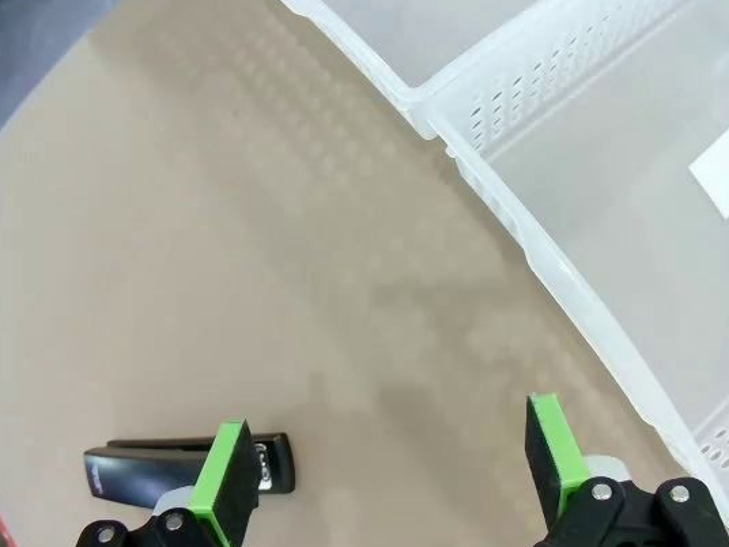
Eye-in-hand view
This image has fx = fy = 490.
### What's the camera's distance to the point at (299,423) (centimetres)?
25.1

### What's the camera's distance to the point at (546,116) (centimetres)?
24.2

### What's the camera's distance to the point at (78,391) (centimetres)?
28.2

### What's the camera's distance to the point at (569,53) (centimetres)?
20.8

